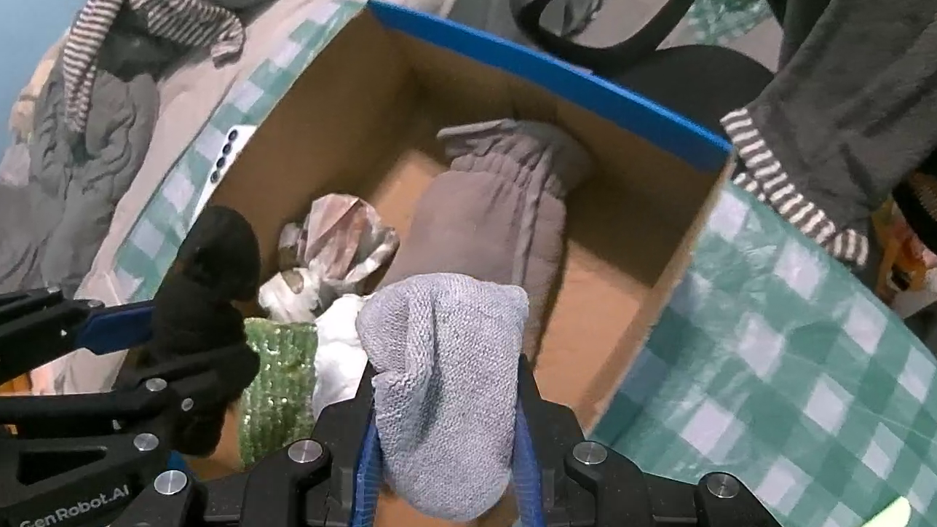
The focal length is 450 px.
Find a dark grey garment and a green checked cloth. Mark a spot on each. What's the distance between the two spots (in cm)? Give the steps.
Dark grey garment: pixel (491, 220), depth ≈ 24.3 cm
Green checked cloth: pixel (775, 374), depth ≈ 21.7 cm
Difference across the image ≈ 20.2 cm
Depth difference = 24.3 − 21.7 = 2.6 cm
Distance = √(difference across the image² + depth difference²) = √(20.2² + 2.6²) = 20.4 cm
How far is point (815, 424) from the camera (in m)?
0.20
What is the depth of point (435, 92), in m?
0.31
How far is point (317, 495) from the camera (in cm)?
7.1
